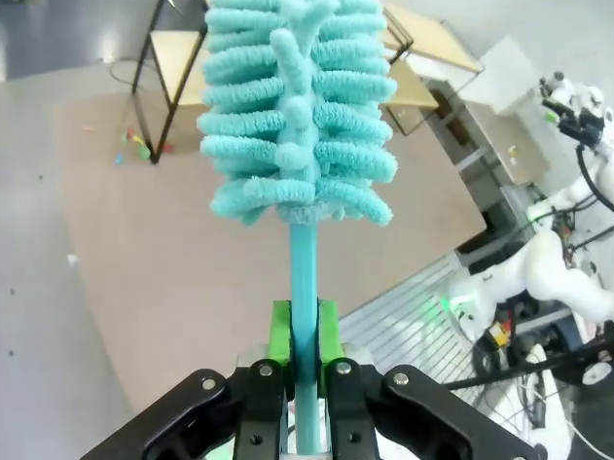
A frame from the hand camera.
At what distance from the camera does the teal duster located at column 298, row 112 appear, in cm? 9.6 centimetres
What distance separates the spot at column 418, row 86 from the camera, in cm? 93.1 centimetres
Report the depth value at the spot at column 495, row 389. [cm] 95.3 centimetres
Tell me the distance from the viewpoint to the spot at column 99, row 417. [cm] 93.2 centimetres
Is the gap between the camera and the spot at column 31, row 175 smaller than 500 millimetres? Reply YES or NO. NO
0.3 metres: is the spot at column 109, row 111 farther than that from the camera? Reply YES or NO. YES
